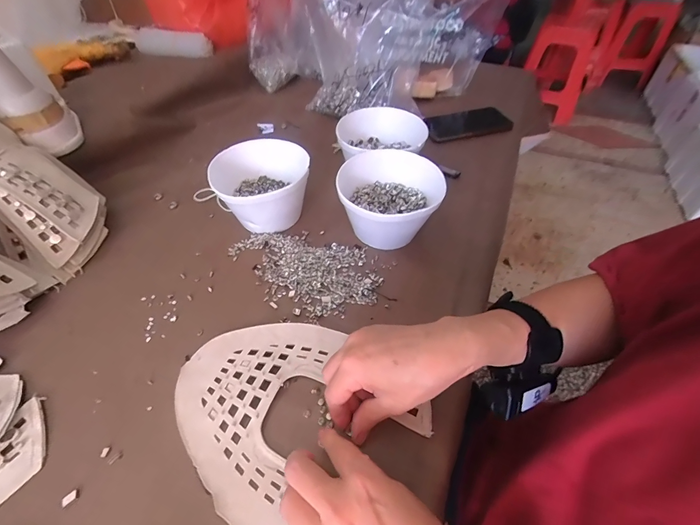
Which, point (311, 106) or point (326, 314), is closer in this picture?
point (326, 314)

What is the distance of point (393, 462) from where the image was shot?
293mm

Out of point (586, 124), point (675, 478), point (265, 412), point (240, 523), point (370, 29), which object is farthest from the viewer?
point (586, 124)

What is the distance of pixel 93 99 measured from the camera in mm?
573

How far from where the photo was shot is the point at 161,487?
0.279 metres

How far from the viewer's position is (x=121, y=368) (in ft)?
1.142

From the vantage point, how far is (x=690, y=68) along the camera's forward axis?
5.489ft

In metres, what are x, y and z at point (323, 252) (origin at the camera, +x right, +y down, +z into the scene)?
(-0.033, -0.014, 0.441)

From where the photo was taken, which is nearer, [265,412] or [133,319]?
[265,412]

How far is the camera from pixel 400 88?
0.672 metres

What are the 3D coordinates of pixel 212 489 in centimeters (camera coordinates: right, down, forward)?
(-11.2, 18.6, 27.8)

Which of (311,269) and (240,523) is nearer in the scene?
(240,523)

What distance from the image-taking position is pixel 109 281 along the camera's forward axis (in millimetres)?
418

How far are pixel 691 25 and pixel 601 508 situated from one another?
261.1cm

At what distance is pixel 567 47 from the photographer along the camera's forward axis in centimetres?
190.5

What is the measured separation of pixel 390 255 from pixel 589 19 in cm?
232.4

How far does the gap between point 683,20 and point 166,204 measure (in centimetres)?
270.4

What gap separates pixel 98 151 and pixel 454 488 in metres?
0.658

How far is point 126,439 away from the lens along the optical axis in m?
0.304

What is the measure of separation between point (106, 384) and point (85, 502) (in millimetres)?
100

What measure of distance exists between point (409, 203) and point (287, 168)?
0.182 m

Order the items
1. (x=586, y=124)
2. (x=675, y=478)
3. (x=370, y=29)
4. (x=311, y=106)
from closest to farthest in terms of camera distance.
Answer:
(x=675, y=478)
(x=370, y=29)
(x=311, y=106)
(x=586, y=124)

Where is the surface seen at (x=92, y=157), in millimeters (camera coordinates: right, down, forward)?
(-378, -154, 499)
